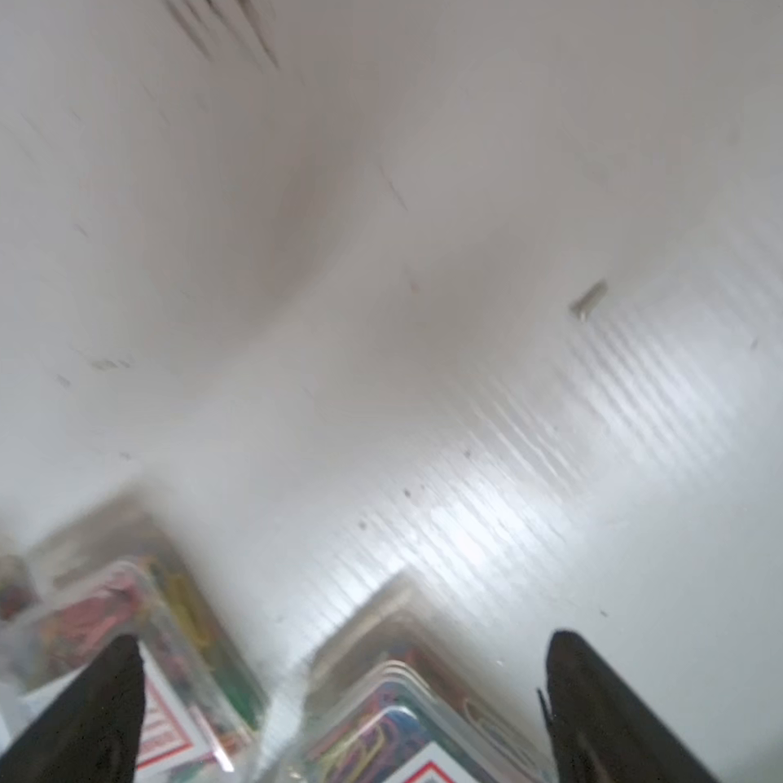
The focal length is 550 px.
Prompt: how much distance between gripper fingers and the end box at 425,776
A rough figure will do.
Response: 9 cm from the fingertips.

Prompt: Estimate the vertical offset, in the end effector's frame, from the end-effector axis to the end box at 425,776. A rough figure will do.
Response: You'd move 8 cm down.

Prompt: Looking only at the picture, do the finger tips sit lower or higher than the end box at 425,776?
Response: In the picture, the finger tips appear higher than the end box at 425,776.

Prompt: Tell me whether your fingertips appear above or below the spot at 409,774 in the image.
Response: The fingertips appear above the spot at 409,774 in the image.

